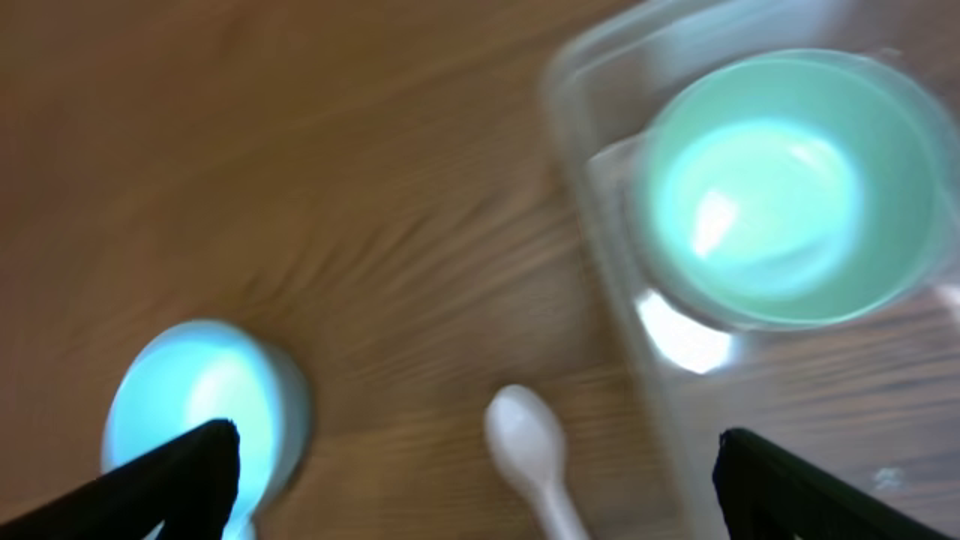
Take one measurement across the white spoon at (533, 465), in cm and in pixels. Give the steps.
Actual span ≈ 3.8 cm
Endpoints: (501, 473), (565, 458)
Span in the image = √((565 − 501)² + (473 − 458)²) = 66 px
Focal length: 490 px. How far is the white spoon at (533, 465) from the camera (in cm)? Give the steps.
Distance from the camera = focal length × actual span / span in the image = 490 × 3.8 / 66 = 28.2 cm
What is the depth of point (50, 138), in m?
0.409
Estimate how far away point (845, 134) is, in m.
0.226
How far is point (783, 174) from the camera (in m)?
0.239
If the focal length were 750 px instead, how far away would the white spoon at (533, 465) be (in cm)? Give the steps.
Distance from the camera = focal length × actual span / span in the image = 750 × 3.8 / 66 = 43.2 cm
